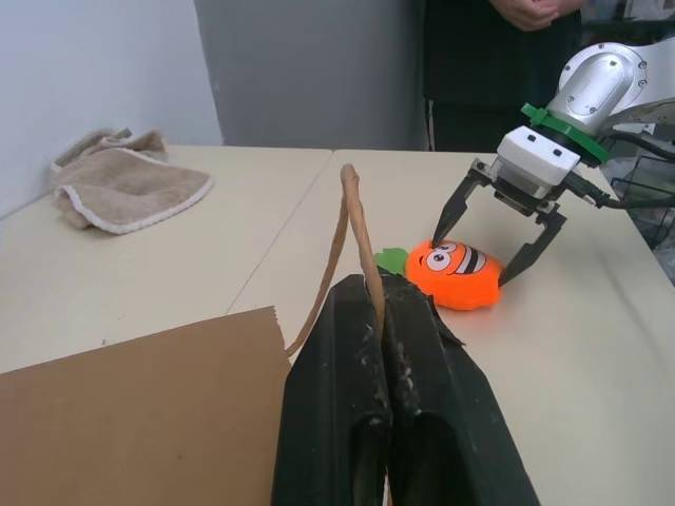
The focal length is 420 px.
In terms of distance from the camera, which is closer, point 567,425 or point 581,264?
point 567,425

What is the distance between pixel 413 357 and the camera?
63 millimetres

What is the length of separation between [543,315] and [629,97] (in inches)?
7.39

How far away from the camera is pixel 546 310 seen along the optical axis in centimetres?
36.4

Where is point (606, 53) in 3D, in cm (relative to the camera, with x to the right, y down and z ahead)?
(21.5, -16.0, 33.0)

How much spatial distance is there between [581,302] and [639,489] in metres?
0.17

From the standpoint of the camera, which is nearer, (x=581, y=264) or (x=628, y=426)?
(x=628, y=426)

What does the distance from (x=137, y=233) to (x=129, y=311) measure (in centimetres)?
14.8

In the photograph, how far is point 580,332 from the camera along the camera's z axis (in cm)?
34.1

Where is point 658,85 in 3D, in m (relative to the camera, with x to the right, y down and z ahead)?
(0.248, -0.130, 0.320)

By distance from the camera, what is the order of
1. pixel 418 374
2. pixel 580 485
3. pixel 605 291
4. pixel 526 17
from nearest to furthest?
pixel 418 374
pixel 580 485
pixel 605 291
pixel 526 17

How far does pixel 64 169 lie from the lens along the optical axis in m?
0.62

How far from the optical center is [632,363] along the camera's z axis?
312 mm

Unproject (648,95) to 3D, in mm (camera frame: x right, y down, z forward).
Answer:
(241, -123, 321)

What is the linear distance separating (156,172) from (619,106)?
593mm

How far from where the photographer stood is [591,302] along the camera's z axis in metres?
0.37

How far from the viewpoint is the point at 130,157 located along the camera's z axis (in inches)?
25.22

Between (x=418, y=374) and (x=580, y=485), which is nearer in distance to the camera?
(x=418, y=374)

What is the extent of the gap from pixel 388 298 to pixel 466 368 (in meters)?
0.02

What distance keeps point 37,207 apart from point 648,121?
73.5 centimetres

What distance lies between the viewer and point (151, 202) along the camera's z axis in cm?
57.0

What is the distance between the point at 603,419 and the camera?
275 millimetres

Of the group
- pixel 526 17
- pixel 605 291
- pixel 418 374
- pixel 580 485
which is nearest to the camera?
pixel 418 374
